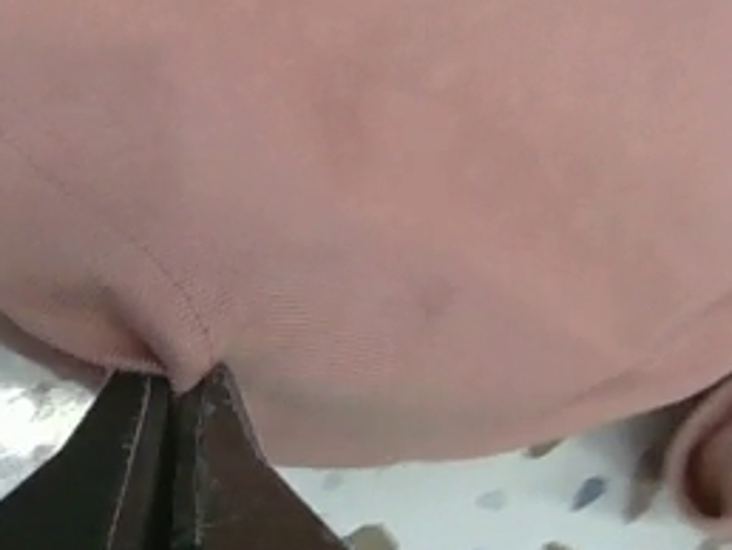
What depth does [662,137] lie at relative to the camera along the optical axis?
0.246m

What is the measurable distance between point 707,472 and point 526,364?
94mm

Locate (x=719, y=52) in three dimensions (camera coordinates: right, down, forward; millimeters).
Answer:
(78, -50, 252)

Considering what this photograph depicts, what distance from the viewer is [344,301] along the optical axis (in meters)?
0.198

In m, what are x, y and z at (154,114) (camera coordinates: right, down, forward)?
(-0.037, -0.028, 0.188)

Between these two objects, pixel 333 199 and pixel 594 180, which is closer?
pixel 333 199

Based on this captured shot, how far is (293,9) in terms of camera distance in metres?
0.208

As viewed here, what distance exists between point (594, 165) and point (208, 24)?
0.293 ft

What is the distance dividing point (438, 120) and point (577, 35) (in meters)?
0.039

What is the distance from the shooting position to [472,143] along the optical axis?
22.5 centimetres

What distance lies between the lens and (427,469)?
0.892ft

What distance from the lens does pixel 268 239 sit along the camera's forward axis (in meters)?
0.192

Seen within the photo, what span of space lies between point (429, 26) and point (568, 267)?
0.058 metres

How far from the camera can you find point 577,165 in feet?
0.777

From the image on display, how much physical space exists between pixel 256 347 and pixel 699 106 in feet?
0.404

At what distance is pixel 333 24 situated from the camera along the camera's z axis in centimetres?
21.2

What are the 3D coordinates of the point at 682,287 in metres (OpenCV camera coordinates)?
(0.068, 0.002, 0.250)

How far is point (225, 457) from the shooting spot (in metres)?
0.107

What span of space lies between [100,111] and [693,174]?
134 mm

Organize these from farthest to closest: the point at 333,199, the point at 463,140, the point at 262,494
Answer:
1. the point at 463,140
2. the point at 333,199
3. the point at 262,494

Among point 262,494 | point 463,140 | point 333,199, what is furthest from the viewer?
point 463,140

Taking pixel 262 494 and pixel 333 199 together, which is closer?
pixel 262 494
